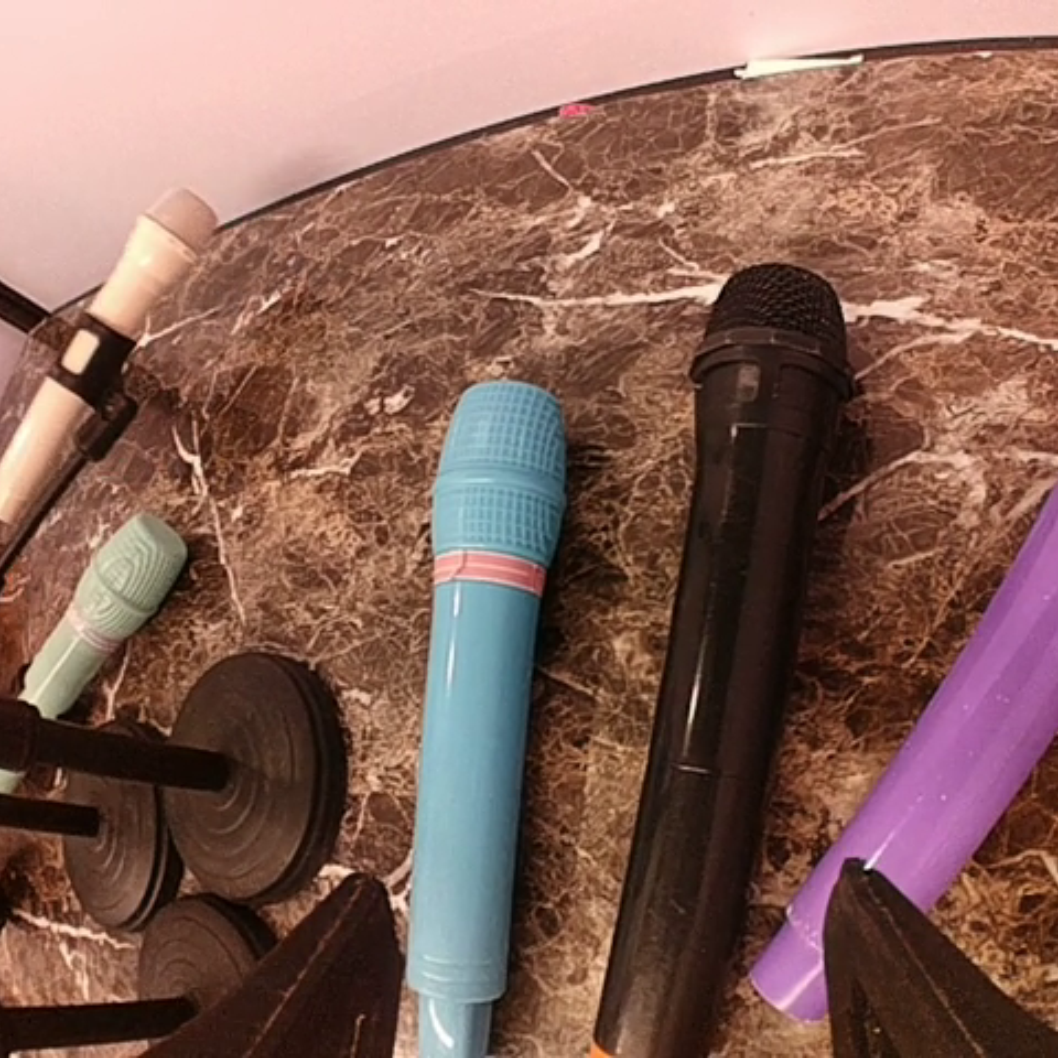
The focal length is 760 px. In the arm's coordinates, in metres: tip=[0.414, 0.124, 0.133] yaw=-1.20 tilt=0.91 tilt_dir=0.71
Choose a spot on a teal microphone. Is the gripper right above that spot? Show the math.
Teal microphone: pixel (128, 578)
Spot straight below the gripper: (783, 865)
Offset right in the picture ≈ -0.303 m
Offset up in the picture ≈ 0.118 m
Picture right, in the arm's axes = (cos(yaw), sin(yaw)) = (cos(-1.20), sin(-1.20)) = (0.362, -0.932)
Picture up, in the arm's axes = (-sin(yaw), cos(yaw)) = (0.932, 0.362)
Move = offset right · picture right + offset up · picture up = -0.303 · (0.362, -0.932) + 0.118 · (0.932, 0.362) = (0.000, 0.325) m
Target = tip + move = (0.414, 0.124) + (0.000, 0.325) = (0.414, 0.449) m
Length of the move = √(0.000² + 0.325²) = 0.325 m
Lined up (within 0.02 m)? 0.325 ≥ 0.02, so no
